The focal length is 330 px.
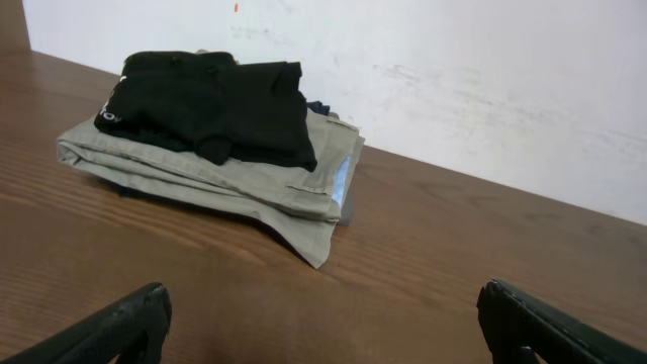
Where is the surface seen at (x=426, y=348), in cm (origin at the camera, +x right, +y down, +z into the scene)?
(8.7, 14.4, 28.3)

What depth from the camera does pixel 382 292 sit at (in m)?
0.32

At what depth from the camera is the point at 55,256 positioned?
0.26m

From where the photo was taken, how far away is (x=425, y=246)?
403 mm

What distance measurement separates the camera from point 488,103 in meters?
0.55

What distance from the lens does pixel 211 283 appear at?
279mm

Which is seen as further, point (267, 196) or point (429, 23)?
point (429, 23)

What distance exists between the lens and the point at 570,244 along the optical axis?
50.9cm

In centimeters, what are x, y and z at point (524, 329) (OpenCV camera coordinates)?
(4.6, 3.4, 7.5)

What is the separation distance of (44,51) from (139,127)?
45.3cm

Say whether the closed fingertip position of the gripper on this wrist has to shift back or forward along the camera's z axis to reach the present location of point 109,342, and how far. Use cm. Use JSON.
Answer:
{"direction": "back", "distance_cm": 2.6}

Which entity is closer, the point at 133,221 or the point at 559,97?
the point at 133,221

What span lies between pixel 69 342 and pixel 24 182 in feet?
1.17

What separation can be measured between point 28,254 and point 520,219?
61.6 cm

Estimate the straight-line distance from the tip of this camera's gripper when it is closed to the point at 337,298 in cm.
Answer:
21.9

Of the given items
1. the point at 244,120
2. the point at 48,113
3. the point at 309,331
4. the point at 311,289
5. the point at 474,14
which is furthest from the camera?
the point at 474,14

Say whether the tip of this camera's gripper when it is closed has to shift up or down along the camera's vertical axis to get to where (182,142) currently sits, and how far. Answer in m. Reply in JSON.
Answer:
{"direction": "up", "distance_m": 0.072}

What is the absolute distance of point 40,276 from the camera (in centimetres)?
24.3

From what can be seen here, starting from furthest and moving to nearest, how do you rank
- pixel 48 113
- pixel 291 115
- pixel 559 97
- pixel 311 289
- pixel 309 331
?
pixel 559 97
pixel 48 113
pixel 291 115
pixel 311 289
pixel 309 331

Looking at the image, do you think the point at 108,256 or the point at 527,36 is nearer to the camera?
the point at 108,256

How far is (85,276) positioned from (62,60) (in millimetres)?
504

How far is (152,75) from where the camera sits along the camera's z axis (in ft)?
1.05

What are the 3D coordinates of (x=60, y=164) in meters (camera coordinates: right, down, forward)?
(-0.286, -0.020, 0.350)

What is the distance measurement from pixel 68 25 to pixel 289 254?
0.55 m

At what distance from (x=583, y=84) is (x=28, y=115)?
2.642 feet

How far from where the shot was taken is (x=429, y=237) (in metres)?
0.42

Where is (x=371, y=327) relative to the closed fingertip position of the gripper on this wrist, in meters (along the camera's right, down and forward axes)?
(0.041, 0.093, 0.191)
